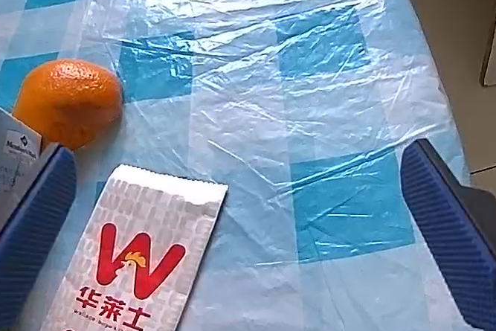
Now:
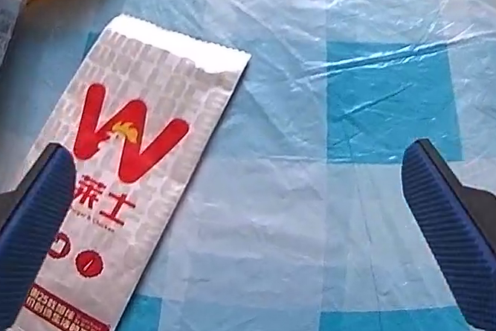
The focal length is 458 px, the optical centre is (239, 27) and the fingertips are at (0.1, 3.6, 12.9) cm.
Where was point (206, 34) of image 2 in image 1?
[191, 173]
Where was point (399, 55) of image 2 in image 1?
[353, 164]
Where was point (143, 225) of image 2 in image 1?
[158, 329]
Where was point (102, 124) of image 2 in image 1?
[117, 255]
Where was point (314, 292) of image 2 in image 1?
out of view
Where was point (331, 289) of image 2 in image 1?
out of view
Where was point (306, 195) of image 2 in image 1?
[284, 291]
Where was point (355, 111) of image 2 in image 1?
[318, 218]
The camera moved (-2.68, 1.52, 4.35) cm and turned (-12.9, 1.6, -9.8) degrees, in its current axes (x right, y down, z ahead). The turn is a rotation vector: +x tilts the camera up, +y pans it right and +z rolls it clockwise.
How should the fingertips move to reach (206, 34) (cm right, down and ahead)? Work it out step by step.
In image 1: (191, 173)
Lens distortion: too large to triangulate
Estimated depth ≈ 20.7 cm
Right of the camera = (x − centre x) × depth / focal length = (206 − 239) × 20.7 / 458 = -1.5 cm
Down from the camera = (y − centre y) × depth / focal length = (34 − 27) × 20.7 / 458 = 0.3 cm
Offset = (right, down, depth) − fingertips = (-1.5, 0.3, 20.7) − (0.1, 3.6, 12.9) = (-1.6, -3.3, 7.8) cm
Would closing now pinch that exact spot? no
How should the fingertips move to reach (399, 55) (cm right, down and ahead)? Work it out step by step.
In image 1: (353, 164)
Lens distortion: small
With the camera's turn undone = (353, 164) rotated by (12.9, -1.6, 9.8) degrees = (320, 72)
Parallax in x = 320 − 399 = -79 px
Pixels from centre = 320 − 239 = 81 px
Depth = (focal length × move right − pixels from centre × move ahead) / parallax = (458 × (-2.68) − 81 × 4.35) / (-79) = (-1227.44 − 352.35) / (-79) = -1579.79 / (-79) = 20.0 cm
Right of the camera ≈ 7.3 cm
Down from the camera ≈ 1.3 cm
Offset = (right, down, depth) − fingertips = (7.3, 1.3, 20.0) − (0.1, 3.6, 12.9) = (7.2, -2.3, 7.1) cm
Would closing now pinch that exact spot? no
